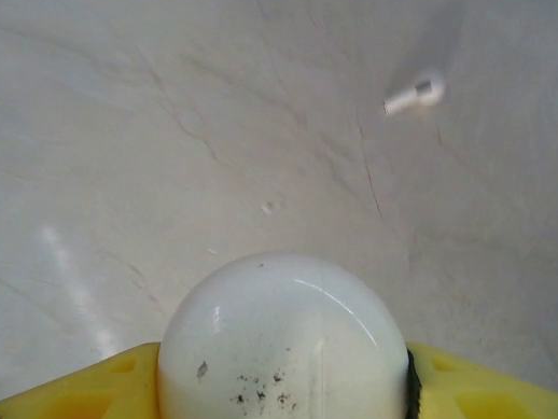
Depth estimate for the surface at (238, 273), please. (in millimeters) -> 80 mm or so.
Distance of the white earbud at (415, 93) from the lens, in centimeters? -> That's 22.0 cm.
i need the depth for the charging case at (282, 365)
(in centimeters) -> Around 7.3 cm.
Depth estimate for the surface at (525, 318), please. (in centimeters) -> About 19.8 cm.
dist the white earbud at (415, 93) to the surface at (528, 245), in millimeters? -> They're about 94 mm apart.
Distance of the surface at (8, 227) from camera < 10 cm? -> no
